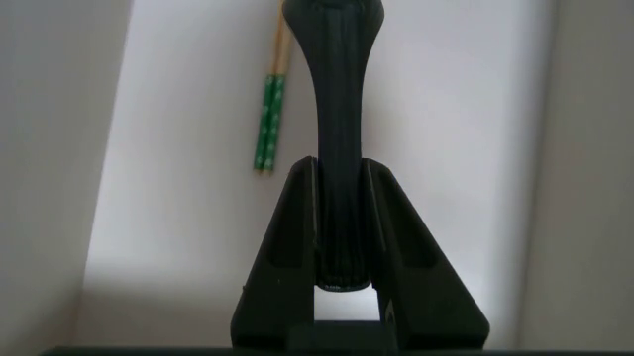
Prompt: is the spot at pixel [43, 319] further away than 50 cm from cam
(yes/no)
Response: no

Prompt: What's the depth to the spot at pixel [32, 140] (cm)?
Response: 18.0 cm

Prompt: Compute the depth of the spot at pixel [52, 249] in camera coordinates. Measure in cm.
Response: 21.1 cm

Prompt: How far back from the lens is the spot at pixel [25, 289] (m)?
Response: 0.197 m

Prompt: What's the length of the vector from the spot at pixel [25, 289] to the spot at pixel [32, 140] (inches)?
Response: 3.7 in

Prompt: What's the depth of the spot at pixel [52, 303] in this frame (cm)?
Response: 21.8 cm

